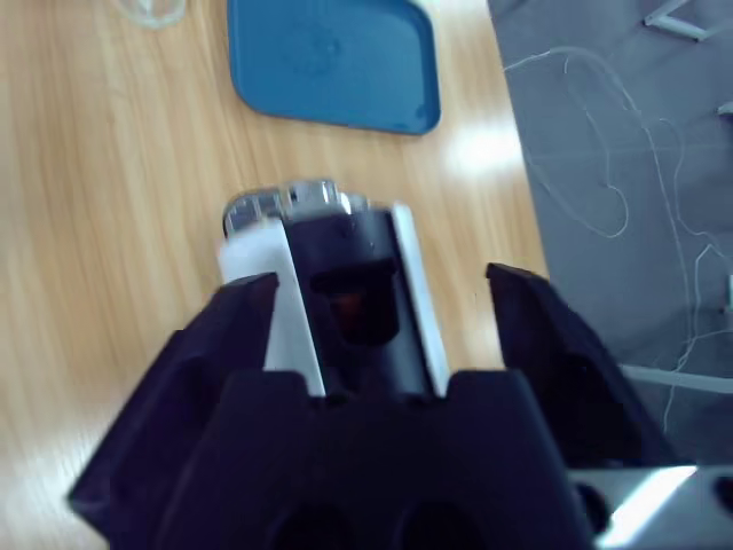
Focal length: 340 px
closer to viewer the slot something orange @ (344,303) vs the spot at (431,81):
The slot something orange @ (344,303).
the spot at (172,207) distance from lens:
0.310 metres.
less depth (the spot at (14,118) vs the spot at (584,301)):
The spot at (14,118).
